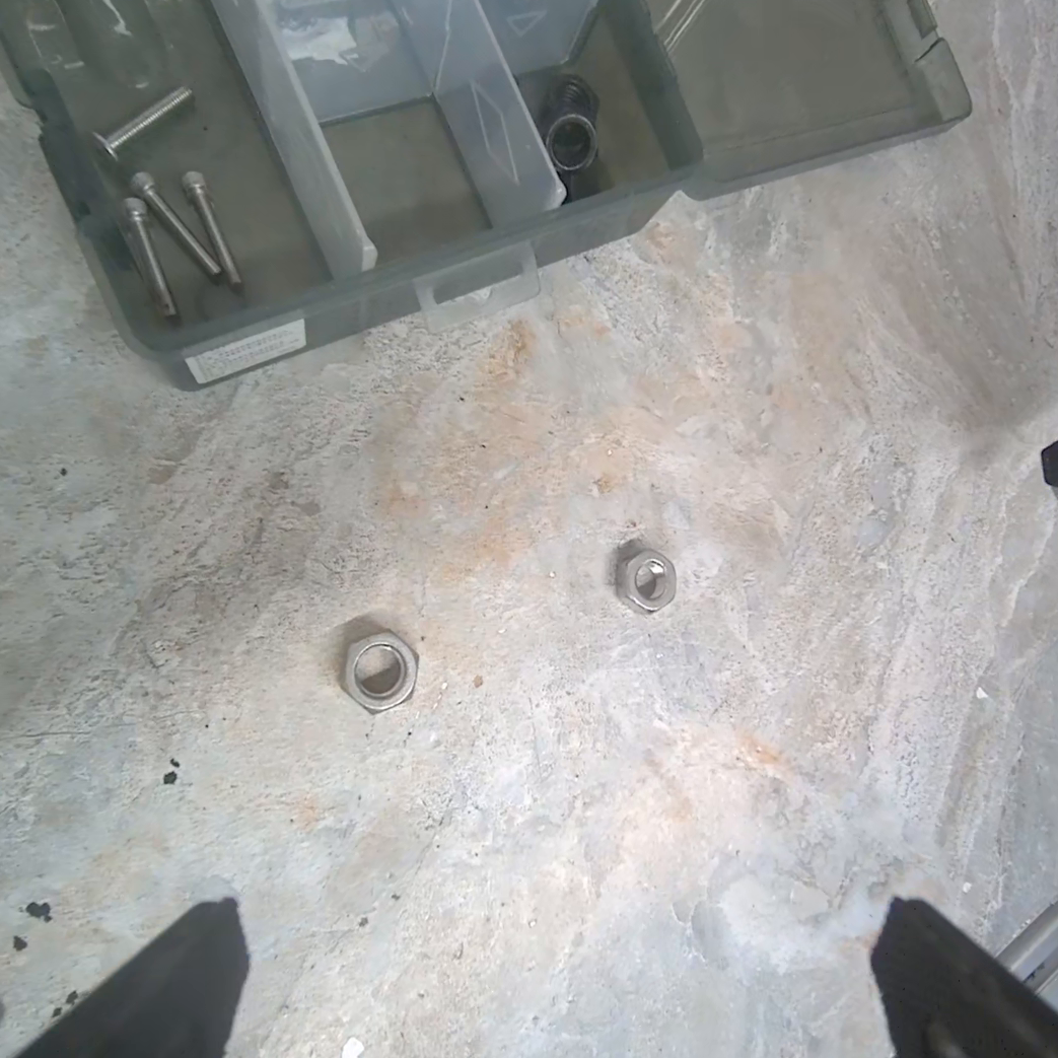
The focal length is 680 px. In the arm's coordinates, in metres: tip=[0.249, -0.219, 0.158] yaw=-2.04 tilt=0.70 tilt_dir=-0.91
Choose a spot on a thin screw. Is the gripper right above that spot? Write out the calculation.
Thin screw: pixel (179, 97)
Going straight down, the gripper lands at: (405, 770)
Gap right in the image ≈ -0.083 m
Gap up in the image ≈ 0.210 m
Image right, in the arm's axes = (cos(yaw), sin(yaw)) = (cos(-2.04), sin(-2.04)) = (-0.452, -0.892)
Image up, in the arm's axes = (-sin(yaw), cos(yaw)) = (0.892, -0.452)
Move = gap right × image right + gap up × image up = -0.083 × (-0.452, -0.892) + 0.210 × (0.892, -0.452) = (0.225, -0.021) m
Goal = tip + move = (0.249, -0.219) + (0.225, -0.021) = (0.474, -0.240) m
Length of the move = √(0.225² + (-0.021)²) = 0.226 m
Lined up (within 0.02 m)? 0.226 ≥ 0.02, so no
